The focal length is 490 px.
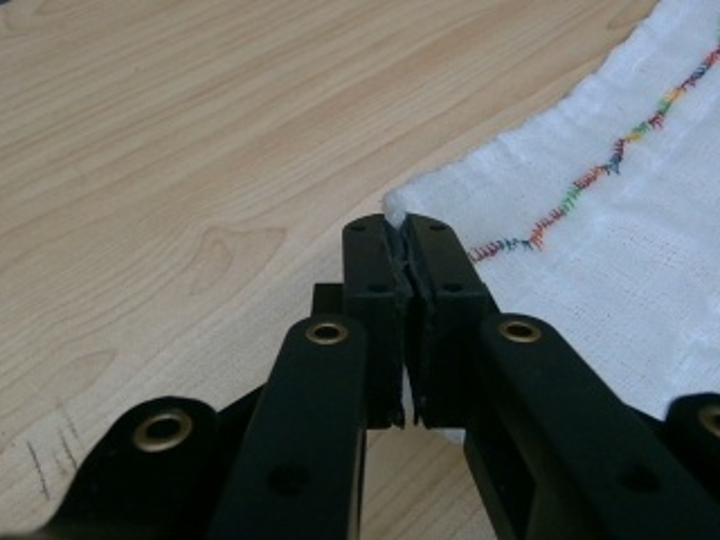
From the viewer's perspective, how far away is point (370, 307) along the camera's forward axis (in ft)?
0.282

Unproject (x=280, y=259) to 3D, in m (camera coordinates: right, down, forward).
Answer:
(-0.027, -0.003, 0.164)

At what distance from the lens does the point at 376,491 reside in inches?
5.22

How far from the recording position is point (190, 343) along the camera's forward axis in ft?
0.494

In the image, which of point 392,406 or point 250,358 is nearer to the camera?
point 392,406

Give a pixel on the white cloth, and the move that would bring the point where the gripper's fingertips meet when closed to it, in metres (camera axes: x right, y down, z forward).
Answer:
[714,226], offset (0.113, -0.022, 0.056)

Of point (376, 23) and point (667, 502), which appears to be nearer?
point (667, 502)

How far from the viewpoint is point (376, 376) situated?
86 millimetres

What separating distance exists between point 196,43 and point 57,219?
0.097 metres

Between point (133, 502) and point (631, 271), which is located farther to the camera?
point (631, 271)

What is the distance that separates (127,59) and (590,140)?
0.634ft

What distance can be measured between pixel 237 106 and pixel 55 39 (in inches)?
3.71

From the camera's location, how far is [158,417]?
0.064 metres

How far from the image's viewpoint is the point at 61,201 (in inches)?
6.85

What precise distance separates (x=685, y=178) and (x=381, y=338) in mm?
155

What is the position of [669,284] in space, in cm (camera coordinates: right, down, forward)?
(10.0, 0.5, 15.7)

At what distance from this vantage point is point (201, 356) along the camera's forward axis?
14.9 centimetres

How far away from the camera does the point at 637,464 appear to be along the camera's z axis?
53 mm
